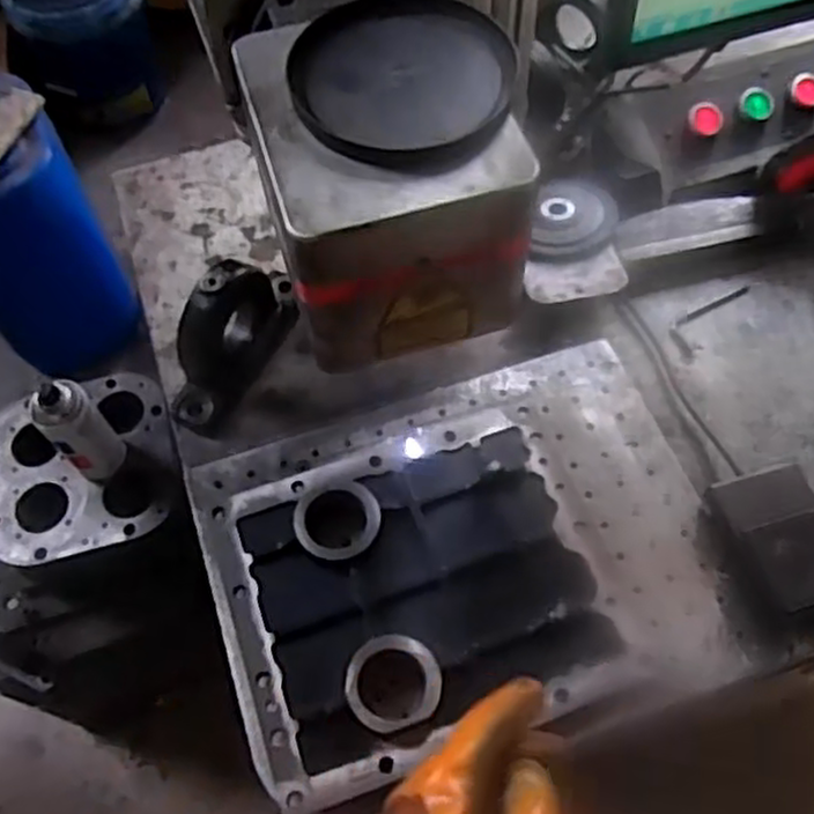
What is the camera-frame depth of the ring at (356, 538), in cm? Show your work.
Opposite edges: (292, 519), (381, 519)
True size across the view ≈ 6.0 cm
Size in the image = 381 − 292 = 89 px
Focal length ≈ 840 px
Distance from the camera = focal length × true size ÷ size in the image = 840 × 6.0 ÷ 89 = 56.6 cm
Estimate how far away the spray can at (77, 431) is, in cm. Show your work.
Opposite edges: (40, 386), (118, 470)
True size across the view ≈ 12.6 cm
Size in the image = √((118 − 40)² + (470 − 386)²) = 115 px
Distance from the camera = focal length × true size ÷ size in the image = 840 × 12.6 ÷ 115 = 92.0 cm
